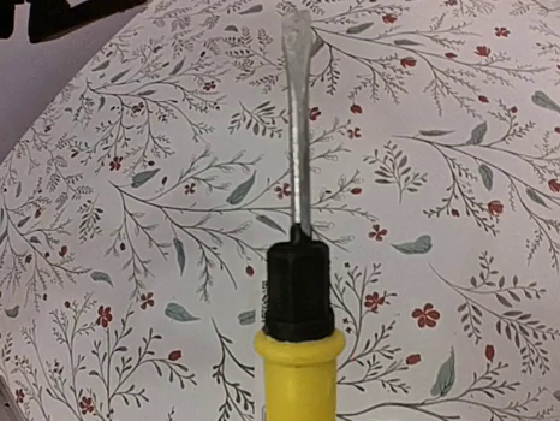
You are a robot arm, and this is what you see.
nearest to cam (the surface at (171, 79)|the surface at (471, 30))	The surface at (471, 30).
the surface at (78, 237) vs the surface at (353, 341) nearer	The surface at (353, 341).
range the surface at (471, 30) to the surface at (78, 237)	438 millimeters.
